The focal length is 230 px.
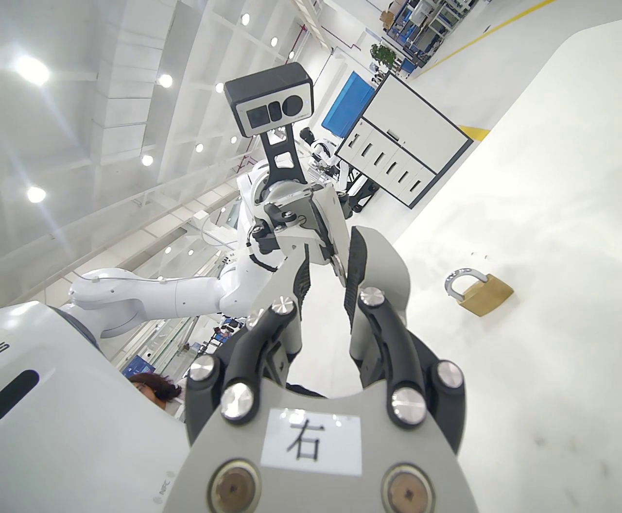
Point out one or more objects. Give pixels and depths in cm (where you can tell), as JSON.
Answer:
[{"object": "key", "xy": [337, 265]}, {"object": "brass padlock", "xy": [479, 291], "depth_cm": 22.7}]

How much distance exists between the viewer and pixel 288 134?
23.1 centimetres

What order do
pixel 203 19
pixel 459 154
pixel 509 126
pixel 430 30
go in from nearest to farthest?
pixel 509 126, pixel 459 154, pixel 203 19, pixel 430 30

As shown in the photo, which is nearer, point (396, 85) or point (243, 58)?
point (396, 85)

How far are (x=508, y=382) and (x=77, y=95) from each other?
13.713 feet

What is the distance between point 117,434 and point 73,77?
380.0 cm

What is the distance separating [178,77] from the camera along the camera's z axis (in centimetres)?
351.8

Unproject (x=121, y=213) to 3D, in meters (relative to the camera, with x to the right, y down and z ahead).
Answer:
(-3.412, -0.570, 4.117)

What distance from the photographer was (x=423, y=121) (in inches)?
77.18

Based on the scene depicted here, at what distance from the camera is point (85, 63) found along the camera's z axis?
2363mm

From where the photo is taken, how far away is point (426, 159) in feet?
6.943

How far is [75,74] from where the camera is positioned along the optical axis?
2.342 meters

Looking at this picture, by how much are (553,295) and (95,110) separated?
4.313 m

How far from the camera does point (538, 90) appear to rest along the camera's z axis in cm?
32.7

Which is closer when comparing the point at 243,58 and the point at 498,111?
the point at 498,111

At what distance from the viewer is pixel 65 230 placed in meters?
3.320

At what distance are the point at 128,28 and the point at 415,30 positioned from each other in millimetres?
5150

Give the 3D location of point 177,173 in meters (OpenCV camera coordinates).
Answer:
(-2.751, -1.510, 4.798)
